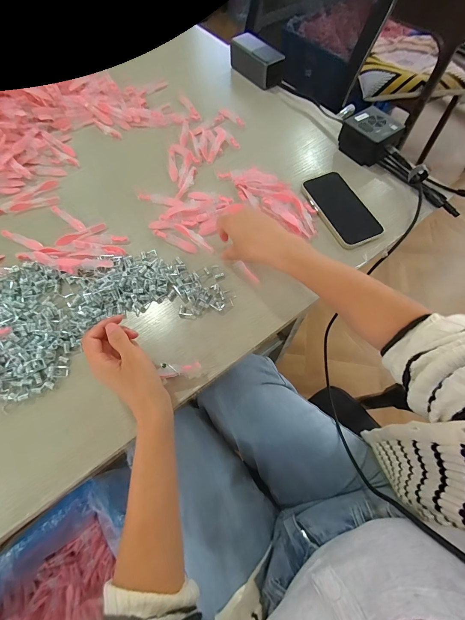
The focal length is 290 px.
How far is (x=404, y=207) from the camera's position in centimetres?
46.7

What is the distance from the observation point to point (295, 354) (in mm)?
1111

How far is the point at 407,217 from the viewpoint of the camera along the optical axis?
45.4 cm

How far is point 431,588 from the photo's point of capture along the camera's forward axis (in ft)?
0.585

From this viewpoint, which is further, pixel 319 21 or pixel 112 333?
pixel 319 21

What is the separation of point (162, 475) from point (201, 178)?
0.449 metres

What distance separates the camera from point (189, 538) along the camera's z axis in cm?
38.4

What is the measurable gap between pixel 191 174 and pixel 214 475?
1.555 feet

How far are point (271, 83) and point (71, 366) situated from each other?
2.127ft

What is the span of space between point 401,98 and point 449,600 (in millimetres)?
1410

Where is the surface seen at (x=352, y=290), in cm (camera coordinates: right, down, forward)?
(13.0, -2.2, 31.4)

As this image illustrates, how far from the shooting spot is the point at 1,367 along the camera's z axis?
0.359m

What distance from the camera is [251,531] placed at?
0.407 m

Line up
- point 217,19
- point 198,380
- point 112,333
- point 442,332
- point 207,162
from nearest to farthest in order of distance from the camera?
1. point 442,332
2. point 112,333
3. point 198,380
4. point 207,162
5. point 217,19

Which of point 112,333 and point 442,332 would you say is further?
point 112,333

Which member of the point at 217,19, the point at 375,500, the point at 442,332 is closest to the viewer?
the point at 442,332

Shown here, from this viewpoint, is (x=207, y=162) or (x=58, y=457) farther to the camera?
(x=207, y=162)

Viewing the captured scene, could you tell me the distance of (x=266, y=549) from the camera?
1.360 feet

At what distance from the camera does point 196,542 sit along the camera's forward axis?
381 millimetres

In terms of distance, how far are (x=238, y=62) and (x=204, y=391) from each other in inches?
26.76

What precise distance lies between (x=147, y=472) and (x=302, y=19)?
1.913 meters

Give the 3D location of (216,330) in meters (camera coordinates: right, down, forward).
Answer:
(-0.022, 0.027, 0.390)

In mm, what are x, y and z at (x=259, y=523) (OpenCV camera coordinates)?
(39, 314, 428)
